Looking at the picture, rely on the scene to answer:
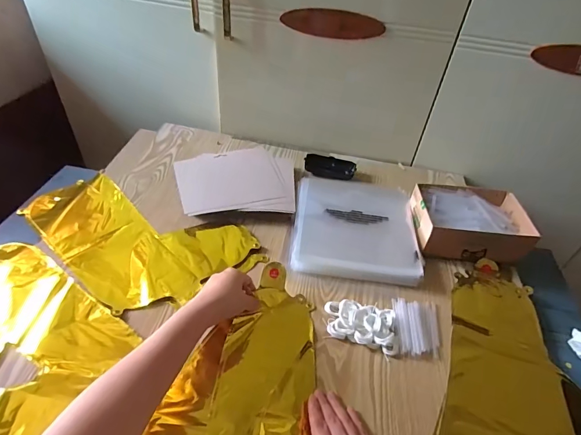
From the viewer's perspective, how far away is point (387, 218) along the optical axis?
0.682 m

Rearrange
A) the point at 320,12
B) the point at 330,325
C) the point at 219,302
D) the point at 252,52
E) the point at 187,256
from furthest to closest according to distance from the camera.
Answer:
the point at 252,52, the point at 320,12, the point at 187,256, the point at 330,325, the point at 219,302

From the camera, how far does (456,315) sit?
22.53 inches

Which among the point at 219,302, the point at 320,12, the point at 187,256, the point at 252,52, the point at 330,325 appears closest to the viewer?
the point at 219,302

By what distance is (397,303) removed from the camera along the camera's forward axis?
563 millimetres

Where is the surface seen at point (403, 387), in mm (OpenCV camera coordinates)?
(148, 223, 479)

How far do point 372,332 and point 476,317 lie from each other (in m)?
0.188

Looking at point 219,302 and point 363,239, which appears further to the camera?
point 363,239

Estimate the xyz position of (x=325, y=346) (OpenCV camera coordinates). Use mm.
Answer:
(49, 180, 509)

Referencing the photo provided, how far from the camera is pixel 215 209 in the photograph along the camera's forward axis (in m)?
0.678

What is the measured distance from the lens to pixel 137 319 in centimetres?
52.4

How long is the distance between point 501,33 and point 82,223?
2.760 feet

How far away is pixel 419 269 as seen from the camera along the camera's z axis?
0.591 m

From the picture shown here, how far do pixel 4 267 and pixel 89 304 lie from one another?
177 mm

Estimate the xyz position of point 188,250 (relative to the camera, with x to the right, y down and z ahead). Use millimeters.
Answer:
(-171, 55, 615)

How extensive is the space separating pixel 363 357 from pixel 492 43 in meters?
0.631

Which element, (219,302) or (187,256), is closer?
(219,302)

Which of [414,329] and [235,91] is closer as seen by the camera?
[414,329]

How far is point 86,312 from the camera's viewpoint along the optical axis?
508 millimetres

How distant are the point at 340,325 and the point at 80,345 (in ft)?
1.149

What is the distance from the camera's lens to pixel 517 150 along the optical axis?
35.16 inches

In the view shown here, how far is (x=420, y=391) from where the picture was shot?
0.475 meters

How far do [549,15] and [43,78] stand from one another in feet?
4.291
